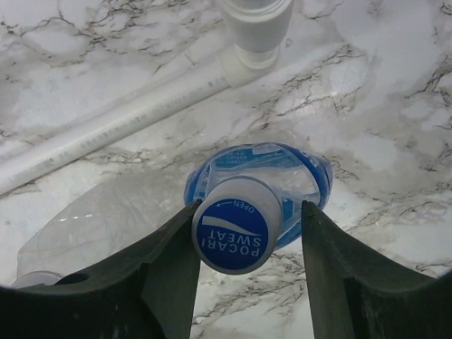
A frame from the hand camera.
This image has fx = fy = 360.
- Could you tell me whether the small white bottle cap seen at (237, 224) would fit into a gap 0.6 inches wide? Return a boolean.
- false
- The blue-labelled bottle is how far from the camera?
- roughly 5.3 inches
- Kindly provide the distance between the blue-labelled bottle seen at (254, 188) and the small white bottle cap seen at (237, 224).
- roughly 0.7 inches
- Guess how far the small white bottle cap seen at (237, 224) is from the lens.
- roughly 4.8 inches
